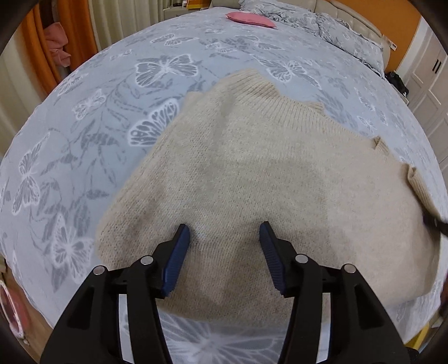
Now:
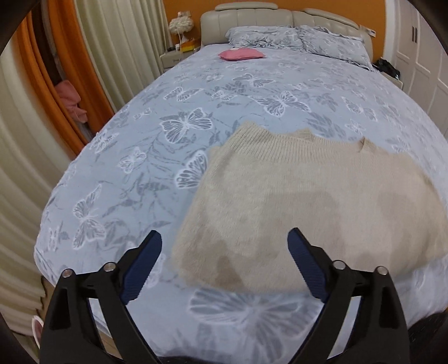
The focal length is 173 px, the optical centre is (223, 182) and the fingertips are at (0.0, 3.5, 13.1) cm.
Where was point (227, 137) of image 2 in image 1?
[213, 87]
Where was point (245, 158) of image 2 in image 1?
[239, 107]
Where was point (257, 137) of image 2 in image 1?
[258, 89]
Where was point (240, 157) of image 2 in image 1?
[232, 105]
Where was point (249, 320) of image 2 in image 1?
[204, 354]
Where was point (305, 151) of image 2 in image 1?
[317, 124]
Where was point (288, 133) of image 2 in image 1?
[296, 100]
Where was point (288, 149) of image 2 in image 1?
[296, 115]
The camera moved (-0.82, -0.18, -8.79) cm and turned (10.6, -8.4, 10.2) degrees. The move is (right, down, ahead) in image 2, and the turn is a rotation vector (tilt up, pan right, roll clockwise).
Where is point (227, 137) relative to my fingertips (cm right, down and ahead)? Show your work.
In image 1: (213, 87)
Lens distortion: too large to triangulate
Depth ≈ 33.8 cm
Right of the camera ≈ 0.8 cm
Down from the camera ≈ -9.1 cm
From the fingertips = (right, down, depth) − fingertips = (0.8, -9.1, 33.8) − (0.0, 3.5, 13.1) = (0.8, -12.6, 20.7) cm
If I closed now, would that point be between the fingertips? no
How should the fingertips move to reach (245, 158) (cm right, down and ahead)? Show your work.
In image 1: (239, 107)
Lens distortion: too large to triangulate
Depth ≈ 27.0 cm
Right of the camera = (x − centre x) × depth / focal length = (245 − 223) × 27.0 / 173 = 3.4 cm
Down from the camera = (y − centre y) × depth / focal length = (158 − 182) × 27.0 / 173 = -3.7 cm
From the fingertips = (right, down, depth) − fingertips = (3.4, -3.7, 27.0) − (0.0, 3.5, 13.1) = (3.4, -7.2, 13.9) cm
If I closed now, would that point be between the fingertips? no
